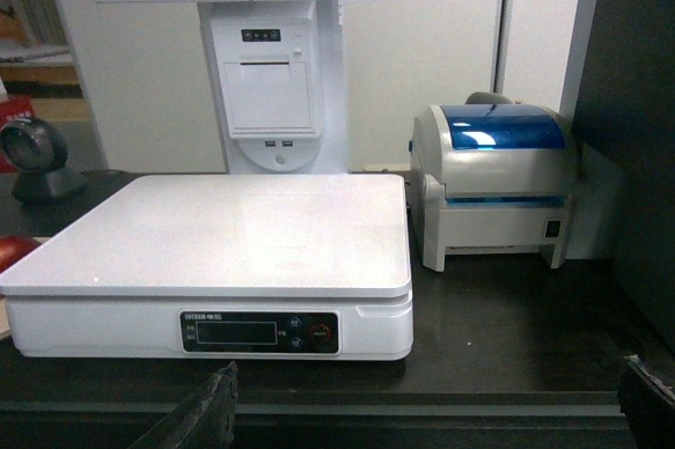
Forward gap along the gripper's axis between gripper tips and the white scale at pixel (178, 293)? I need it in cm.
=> approximately 24.0cm
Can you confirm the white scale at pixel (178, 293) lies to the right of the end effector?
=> no
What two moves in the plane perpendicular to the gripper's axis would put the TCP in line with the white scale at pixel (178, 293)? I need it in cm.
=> left: 17.4cm, down: 13.2cm
